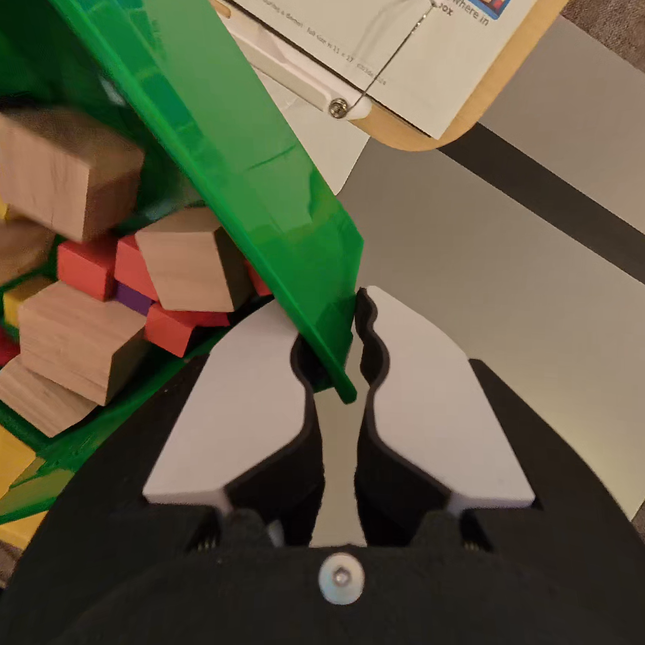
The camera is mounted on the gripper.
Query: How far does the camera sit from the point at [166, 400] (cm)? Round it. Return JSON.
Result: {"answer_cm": 8}
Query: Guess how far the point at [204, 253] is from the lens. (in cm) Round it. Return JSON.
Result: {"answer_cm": 16}
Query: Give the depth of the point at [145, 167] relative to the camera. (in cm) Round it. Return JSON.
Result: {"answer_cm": 19}
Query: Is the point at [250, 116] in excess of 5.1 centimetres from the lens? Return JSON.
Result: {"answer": true}
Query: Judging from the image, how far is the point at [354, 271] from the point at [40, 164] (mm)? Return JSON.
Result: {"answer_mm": 137}
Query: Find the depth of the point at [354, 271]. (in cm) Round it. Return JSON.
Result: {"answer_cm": 15}
